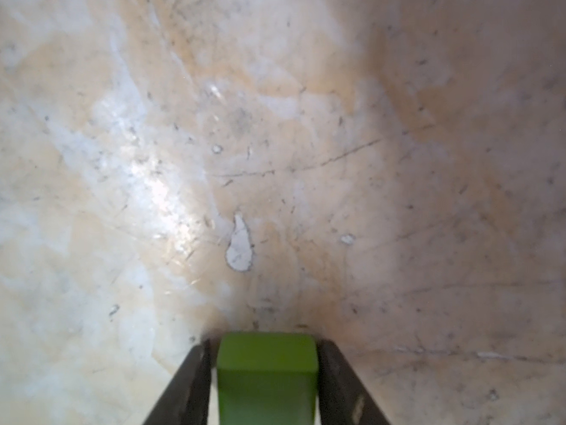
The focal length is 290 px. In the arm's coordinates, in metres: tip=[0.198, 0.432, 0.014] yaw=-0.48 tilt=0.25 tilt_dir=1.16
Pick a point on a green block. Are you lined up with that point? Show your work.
Green block: at (266, 390)
Spot straight below the gripper: (259, 369)
Error right in the image ≈ 0.003 m
Error up in the image ≈ 0.001 m
Image right, in the arm's axes = (cos(yaw), sin(yaw)) = (cos(-0.48), sin(-0.48)) = (0.887, -0.462)
Image up, in the arm's axes = (-sin(yaw), cos(yaw)) = (0.462, 0.887)
Move = error right × image right + error up × image up = 0.003 × (0.887, -0.462) + 0.001 × (0.462, 0.887) = (0.003, 0.000) m
Goal = tip + move = (0.198, 0.432) + (0.003, 0.000) = (0.201, 0.432) m
Distance to move = √(0.003² + 0.000²) = 0.003 m
Lined up (within 0.02 m)? 0.003 < 0.02, so yes
